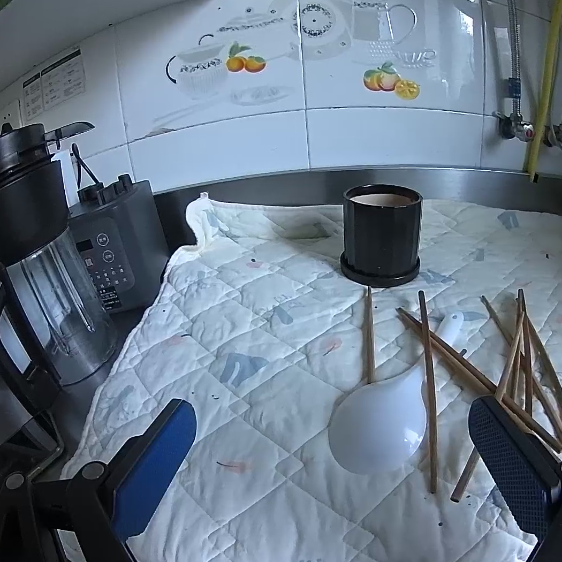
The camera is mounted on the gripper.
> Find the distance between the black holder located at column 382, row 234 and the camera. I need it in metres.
0.387 m
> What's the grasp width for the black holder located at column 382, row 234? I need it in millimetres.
98 mm
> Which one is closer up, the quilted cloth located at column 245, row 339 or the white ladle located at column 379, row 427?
the white ladle
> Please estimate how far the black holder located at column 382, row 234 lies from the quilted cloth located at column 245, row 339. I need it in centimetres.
20.0 cm
